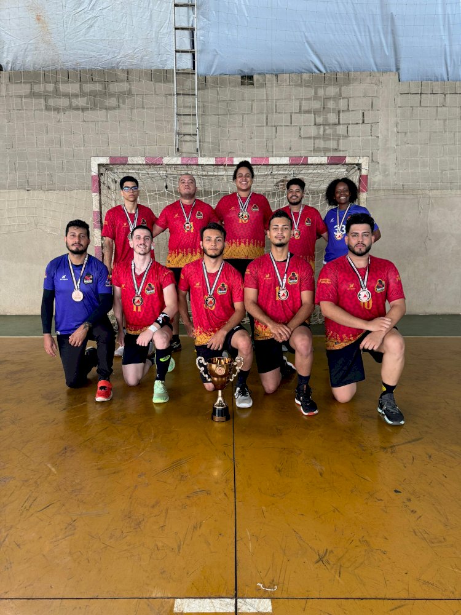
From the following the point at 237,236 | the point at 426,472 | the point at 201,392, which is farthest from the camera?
the point at 237,236

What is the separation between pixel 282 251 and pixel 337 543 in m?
2.24

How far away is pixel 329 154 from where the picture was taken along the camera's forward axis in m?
7.02

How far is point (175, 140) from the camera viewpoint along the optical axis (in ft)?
21.7

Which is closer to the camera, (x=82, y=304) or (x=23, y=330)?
(x=82, y=304)

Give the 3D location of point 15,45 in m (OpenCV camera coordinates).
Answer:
(-3.34, -4.06, 6.84)

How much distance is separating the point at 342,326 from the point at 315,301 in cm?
31

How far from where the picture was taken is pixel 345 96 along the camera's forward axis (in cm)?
691

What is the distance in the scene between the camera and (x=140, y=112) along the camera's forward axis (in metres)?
6.95

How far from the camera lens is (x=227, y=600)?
159cm

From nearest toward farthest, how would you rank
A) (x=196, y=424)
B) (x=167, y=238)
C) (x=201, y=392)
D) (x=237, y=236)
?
1. (x=196, y=424)
2. (x=201, y=392)
3. (x=237, y=236)
4. (x=167, y=238)

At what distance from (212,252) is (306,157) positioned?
272 cm

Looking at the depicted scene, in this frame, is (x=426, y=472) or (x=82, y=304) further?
(x=82, y=304)

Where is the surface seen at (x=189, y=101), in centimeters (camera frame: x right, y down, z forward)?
(-64, -324, 691)

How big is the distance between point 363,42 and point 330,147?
161 cm

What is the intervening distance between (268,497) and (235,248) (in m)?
3.06

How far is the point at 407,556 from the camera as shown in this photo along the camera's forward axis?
1.80 m

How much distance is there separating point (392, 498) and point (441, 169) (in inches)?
248

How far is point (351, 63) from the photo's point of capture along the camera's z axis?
6.84 m

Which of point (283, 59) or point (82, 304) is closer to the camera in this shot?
point (82, 304)

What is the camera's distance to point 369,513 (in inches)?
81.8

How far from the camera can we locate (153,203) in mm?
7156

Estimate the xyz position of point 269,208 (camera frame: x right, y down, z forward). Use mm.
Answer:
(434, -1097, 4895)
